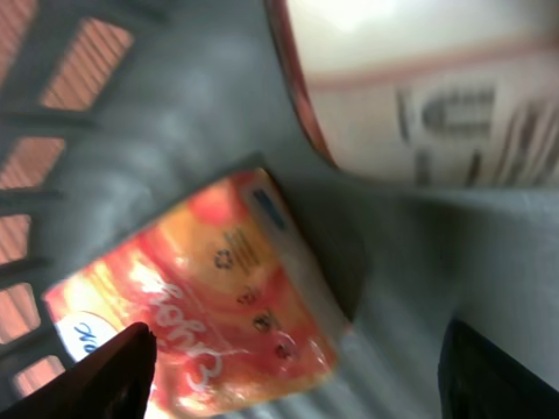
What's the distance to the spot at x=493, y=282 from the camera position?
Its depth is about 0.091 m.
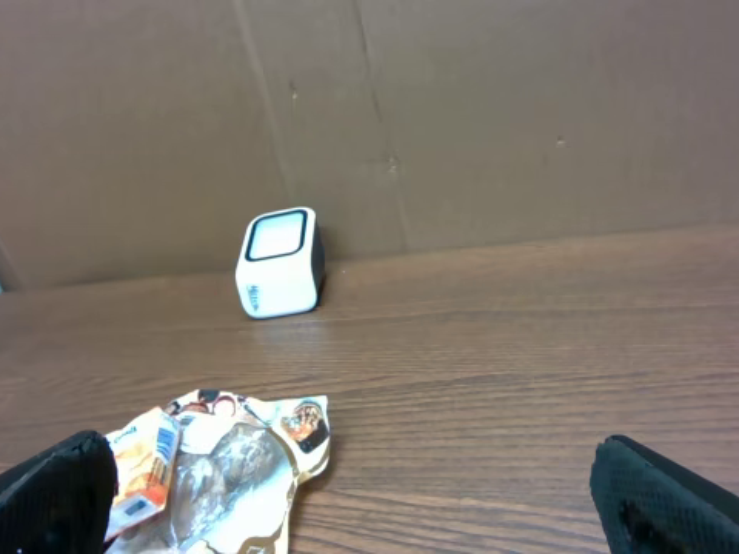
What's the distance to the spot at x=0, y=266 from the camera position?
Its depth is about 0.922 m.
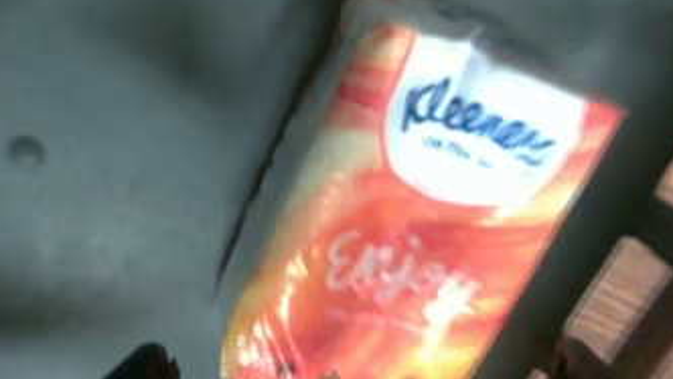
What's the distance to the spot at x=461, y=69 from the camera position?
Its depth is about 0.099 m.
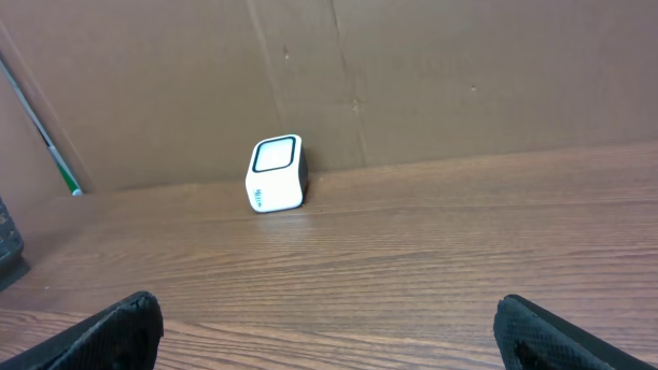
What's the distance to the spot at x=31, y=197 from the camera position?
Its depth is about 0.969 m.
